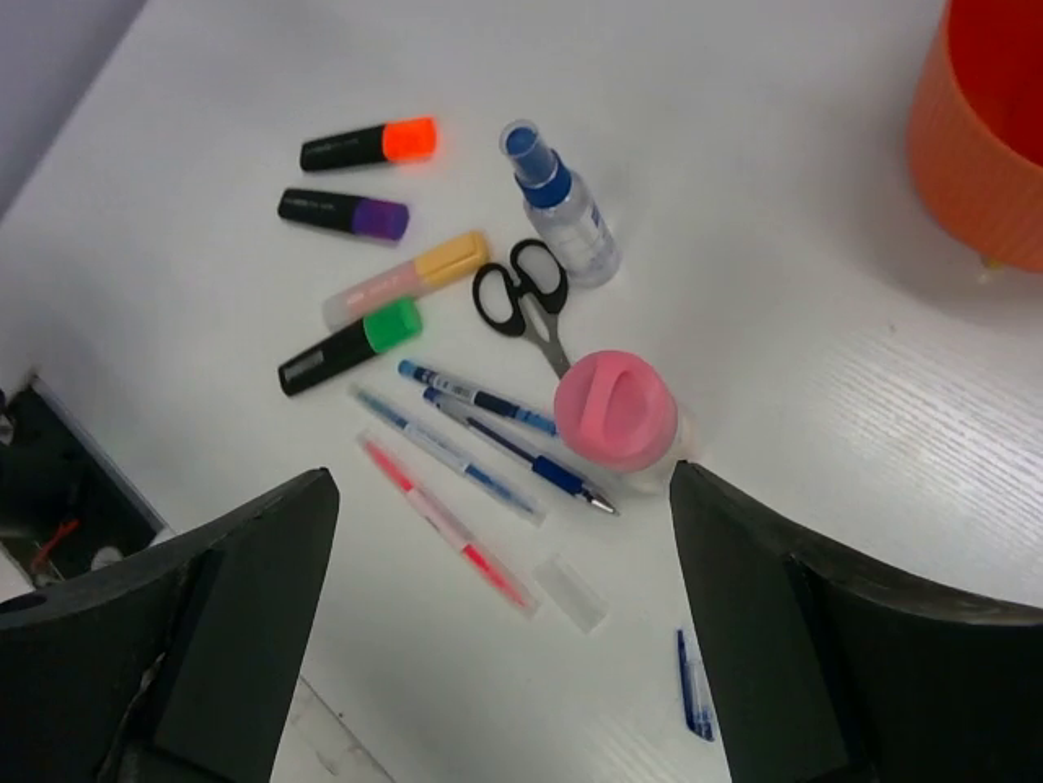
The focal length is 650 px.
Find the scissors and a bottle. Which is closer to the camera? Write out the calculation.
Scissors: pixel (545, 302), depth ≈ 37.6 cm
Bottle: pixel (563, 212), depth ≈ 29.4 cm
Compare the depths: 29.4 < 37.6
Answer: bottle
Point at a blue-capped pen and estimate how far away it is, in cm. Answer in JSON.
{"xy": [551, 472], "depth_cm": 35.0}
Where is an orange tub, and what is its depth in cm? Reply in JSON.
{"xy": [975, 123], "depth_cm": 23.5}
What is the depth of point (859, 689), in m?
0.068
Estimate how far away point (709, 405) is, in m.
0.335
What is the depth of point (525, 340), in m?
0.379
